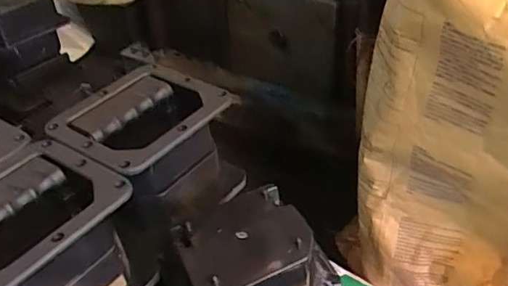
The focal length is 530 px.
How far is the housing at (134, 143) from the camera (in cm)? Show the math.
Edges: (45, 127), (245, 182)
Real size ≈ 22.3 cm
Size in the image = √((245 - 45)² + (182 - 127)²) = 207 px
Depth = focal length · real size / size in the image = 530 · 22.3 / 207 = 57.1 cm
